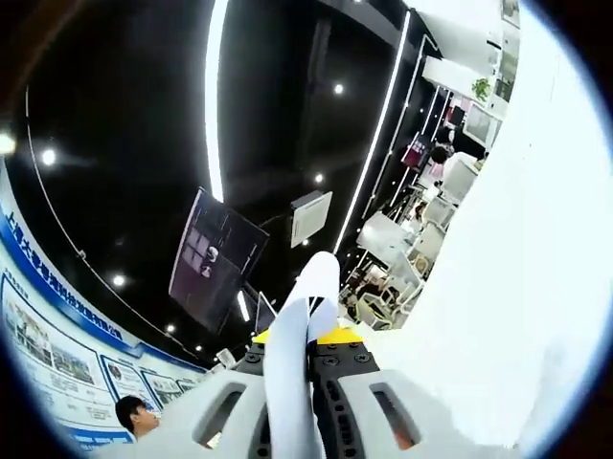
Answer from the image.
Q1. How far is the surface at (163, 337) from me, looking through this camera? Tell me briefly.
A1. Looks like 2.82m.

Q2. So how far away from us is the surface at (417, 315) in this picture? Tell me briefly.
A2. 0.42m, roughly.

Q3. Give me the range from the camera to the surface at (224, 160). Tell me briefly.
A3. That's 2.12m.

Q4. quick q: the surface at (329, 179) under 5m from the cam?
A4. yes

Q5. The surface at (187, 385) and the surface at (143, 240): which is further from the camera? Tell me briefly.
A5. The surface at (187, 385) is the more distant one.

